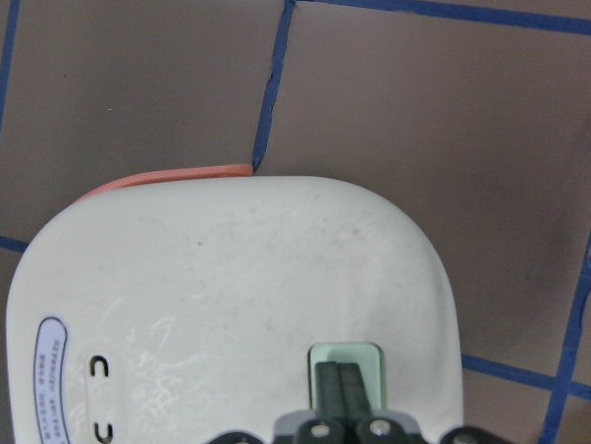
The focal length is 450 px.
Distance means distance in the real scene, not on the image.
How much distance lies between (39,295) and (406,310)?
0.14 m

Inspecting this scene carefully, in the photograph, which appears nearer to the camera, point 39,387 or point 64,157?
point 39,387

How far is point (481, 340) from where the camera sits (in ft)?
1.05

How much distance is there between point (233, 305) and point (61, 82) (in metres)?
0.32

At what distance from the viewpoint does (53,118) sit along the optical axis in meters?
0.39

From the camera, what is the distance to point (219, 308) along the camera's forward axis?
0.534ft

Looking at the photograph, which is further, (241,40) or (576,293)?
(241,40)

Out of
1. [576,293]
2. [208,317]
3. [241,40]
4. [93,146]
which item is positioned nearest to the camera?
[208,317]

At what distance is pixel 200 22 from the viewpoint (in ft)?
1.18

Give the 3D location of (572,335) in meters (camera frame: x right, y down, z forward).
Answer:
(0.190, 0.078, 0.305)

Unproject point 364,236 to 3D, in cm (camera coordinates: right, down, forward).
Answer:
(2.4, 0.5, 15.8)

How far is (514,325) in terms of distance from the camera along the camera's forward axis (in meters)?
0.31

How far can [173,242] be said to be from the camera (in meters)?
0.17

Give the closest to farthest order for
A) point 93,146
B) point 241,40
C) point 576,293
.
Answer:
point 576,293 < point 241,40 < point 93,146

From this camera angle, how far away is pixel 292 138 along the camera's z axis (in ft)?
1.13

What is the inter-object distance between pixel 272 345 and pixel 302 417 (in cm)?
2.8

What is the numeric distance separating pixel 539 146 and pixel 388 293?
0.21 m

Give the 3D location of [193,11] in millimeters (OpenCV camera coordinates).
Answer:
(-80, -166, 360)

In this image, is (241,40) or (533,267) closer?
(533,267)

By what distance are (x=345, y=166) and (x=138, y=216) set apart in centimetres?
19.4

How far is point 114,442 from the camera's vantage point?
172 mm

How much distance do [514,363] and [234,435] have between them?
10.67 inches

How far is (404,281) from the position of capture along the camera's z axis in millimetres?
157
